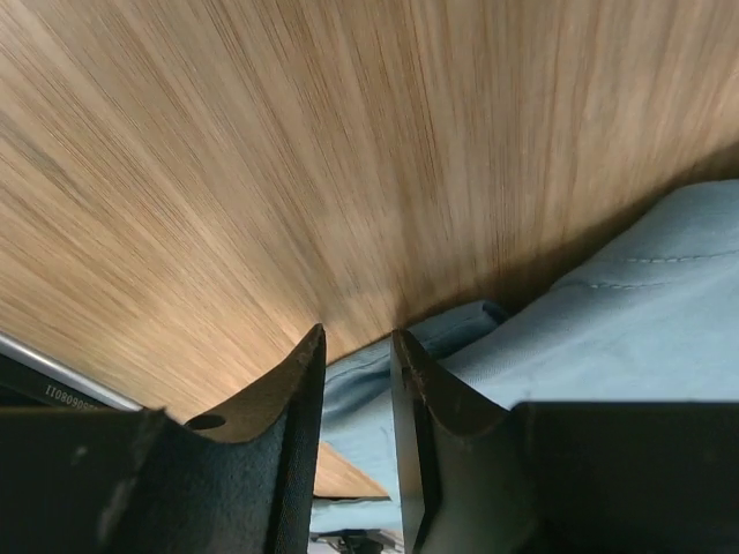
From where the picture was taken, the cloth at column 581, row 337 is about 122 mm away.
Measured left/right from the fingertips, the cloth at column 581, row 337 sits 60 mm to the right.
